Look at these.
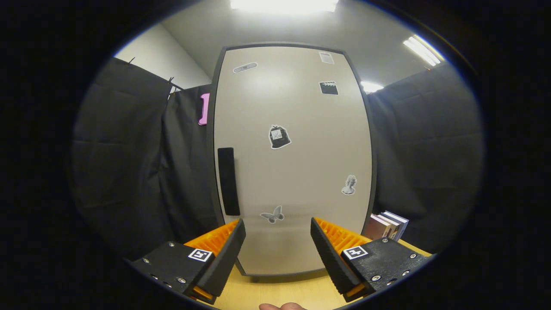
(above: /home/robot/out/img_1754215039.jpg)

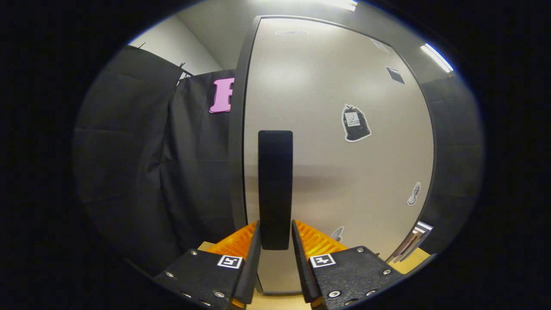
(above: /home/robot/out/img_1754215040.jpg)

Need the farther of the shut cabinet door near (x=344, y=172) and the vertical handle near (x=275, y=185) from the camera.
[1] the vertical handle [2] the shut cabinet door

2

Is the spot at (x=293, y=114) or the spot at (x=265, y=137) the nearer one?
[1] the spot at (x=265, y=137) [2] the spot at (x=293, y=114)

1

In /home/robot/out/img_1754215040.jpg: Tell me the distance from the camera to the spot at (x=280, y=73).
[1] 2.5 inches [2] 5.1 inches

2

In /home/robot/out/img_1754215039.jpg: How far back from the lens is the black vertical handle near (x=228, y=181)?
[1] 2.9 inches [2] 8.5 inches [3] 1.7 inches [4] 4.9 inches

2

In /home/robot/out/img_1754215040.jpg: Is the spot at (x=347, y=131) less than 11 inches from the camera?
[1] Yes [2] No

1

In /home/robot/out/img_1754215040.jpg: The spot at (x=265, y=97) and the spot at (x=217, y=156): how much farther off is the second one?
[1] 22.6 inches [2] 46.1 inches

1

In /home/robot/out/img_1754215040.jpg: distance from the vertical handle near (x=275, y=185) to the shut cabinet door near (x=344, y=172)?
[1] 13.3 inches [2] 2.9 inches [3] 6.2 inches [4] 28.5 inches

2

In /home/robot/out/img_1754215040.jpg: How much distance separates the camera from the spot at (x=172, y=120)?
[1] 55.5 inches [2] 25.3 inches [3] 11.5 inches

2

